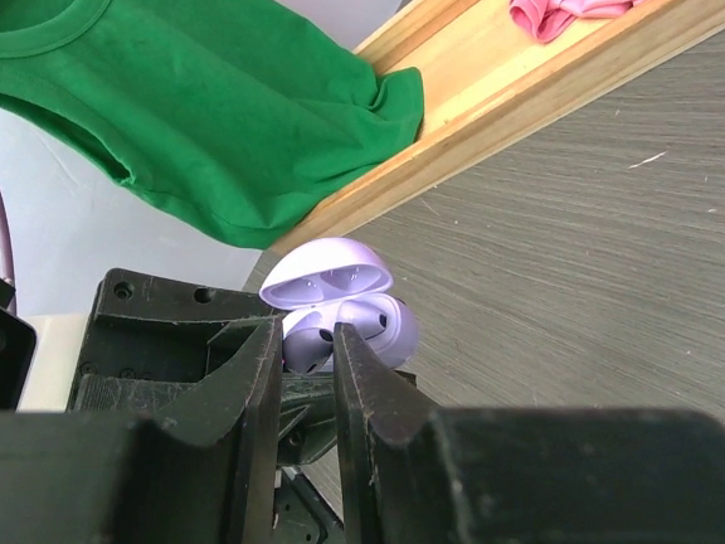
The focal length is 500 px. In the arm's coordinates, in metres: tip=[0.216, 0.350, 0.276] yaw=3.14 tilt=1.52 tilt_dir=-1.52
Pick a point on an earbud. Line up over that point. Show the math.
Earbud: at (363, 315)
Going straight down, the gripper lands at: (614, 482)
Gap right in the picture ≈ 0.012 m (measured in the arm's xy plane; from this camera angle, the point appears left of the landing spot)
Gap up in the picture ≈ 0.006 m
Picture right, in the arm's axes = (cos(yaw), sin(yaw)) = (cos(3.14), sin(3.14)) = (-1.000, 0.002)
Picture up, in the arm's axes = (-sin(yaw), cos(yaw)) = (-0.002, -1.000)
Move = gap right · picture right + gap up · picture up = 0.012 · (-1.000, 0.002) + 0.006 · (-0.002, -1.000) = (-0.012, -0.006) m
Goal = tip + move = (0.216, 0.350) + (-0.012, -0.006) = (0.204, 0.344) m
Distance to move = √((-0.012)² + (-0.006)²) = 0.013 m
Already lined up (within 0.02 m)? 0.013 < 0.02, so yes
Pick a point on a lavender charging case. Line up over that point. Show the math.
Lavender charging case: at (326, 273)
Going straight down, the gripper lands at: (614, 482)
Gap right in the picture ≈ 0.006 m (measured in the arm's xy plane; from this camera angle, the point appears left of the landing spot)
Gap up in the picture ≈ 0.020 m
Picture right, in the arm's axes = (cos(yaw), sin(yaw)) = (cos(3.14), sin(3.14)) = (-1.000, 0.002)
Picture up, in the arm's axes = (-sin(yaw), cos(yaw)) = (-0.002, -1.000)
Move = gap right · picture right + gap up · picture up = 0.006 · (-1.000, 0.002) + 0.020 · (-0.002, -1.000) = (-0.006, -0.020) m
Goal = tip + move = (0.216, 0.350) + (-0.006, -0.020) = (0.210, 0.330) m
Distance to move = √((-0.006)² + (-0.020)²) = 0.021 m
Already lined up (within 0.02 m)? 0.021 ≥ 0.02, so no
